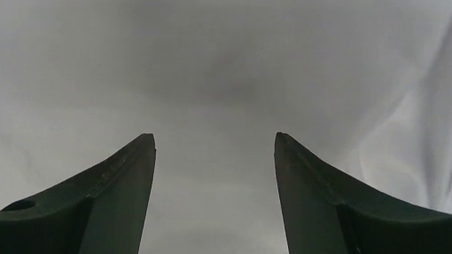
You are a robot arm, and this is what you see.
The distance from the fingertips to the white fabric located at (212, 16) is 61 mm.
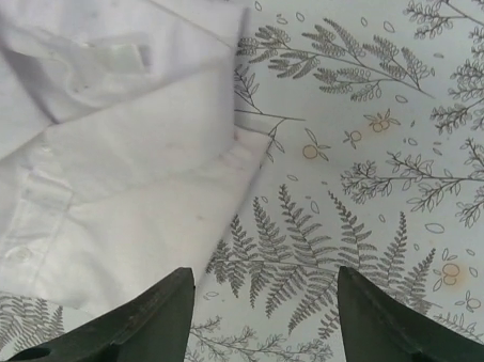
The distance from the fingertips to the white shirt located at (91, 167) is 150 mm.
